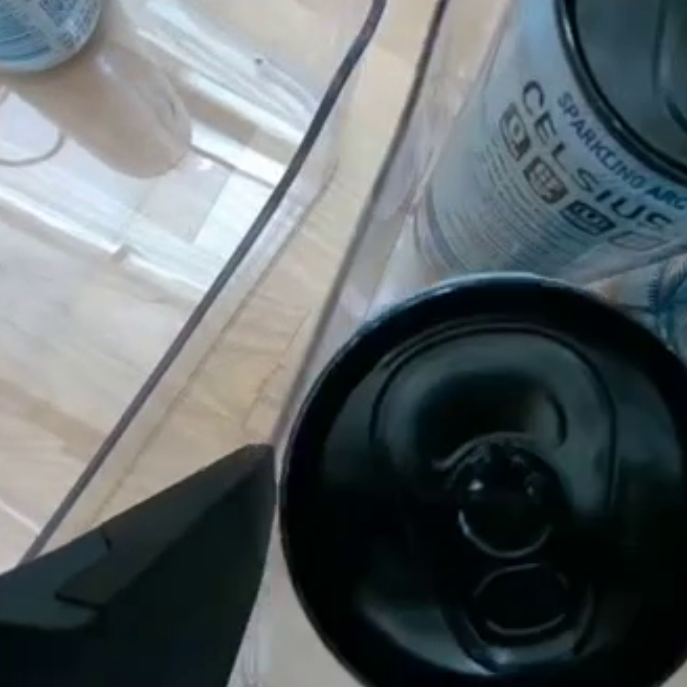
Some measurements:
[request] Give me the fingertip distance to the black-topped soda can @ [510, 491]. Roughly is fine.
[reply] 2 cm
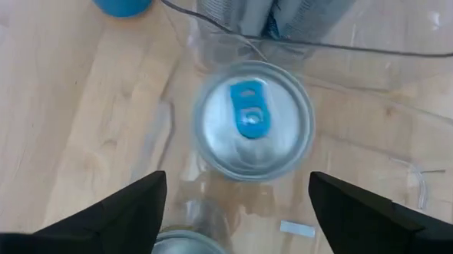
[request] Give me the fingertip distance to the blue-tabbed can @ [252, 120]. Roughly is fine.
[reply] 3 cm
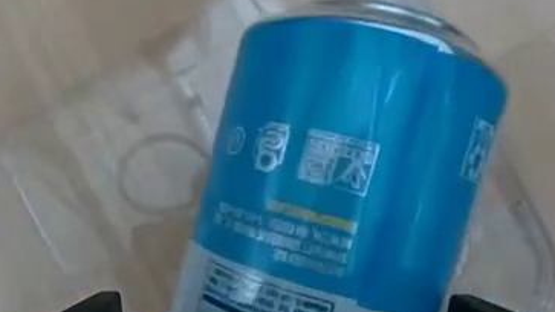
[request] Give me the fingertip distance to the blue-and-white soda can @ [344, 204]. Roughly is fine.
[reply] 3 cm
